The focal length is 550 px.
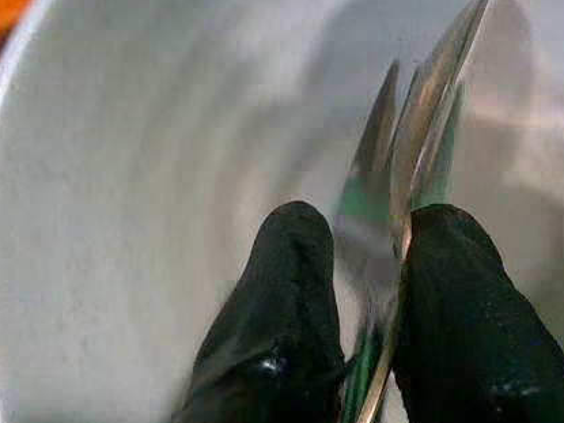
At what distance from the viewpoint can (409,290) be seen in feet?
0.252

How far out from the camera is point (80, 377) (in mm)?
103

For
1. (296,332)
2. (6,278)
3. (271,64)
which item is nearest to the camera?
(296,332)

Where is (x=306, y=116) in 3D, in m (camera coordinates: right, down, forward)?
(0.006, -0.024, 0.135)

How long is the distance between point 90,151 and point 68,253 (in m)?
0.020

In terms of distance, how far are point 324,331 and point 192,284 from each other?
0.065m

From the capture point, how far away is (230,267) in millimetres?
135

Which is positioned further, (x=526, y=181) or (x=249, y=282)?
(x=526, y=181)

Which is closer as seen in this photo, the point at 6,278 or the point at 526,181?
the point at 6,278

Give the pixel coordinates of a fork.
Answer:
[421,124]

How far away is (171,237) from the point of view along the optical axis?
5.04 inches

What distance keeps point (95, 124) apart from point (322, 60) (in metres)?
0.054

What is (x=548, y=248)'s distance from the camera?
0.129m

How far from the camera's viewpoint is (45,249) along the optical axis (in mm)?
105

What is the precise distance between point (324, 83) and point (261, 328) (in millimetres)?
81

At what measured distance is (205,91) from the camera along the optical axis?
0.126 metres

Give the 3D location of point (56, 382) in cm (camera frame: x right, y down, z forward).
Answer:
(-3.9, 2.9, 9.9)

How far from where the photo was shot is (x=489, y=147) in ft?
0.436
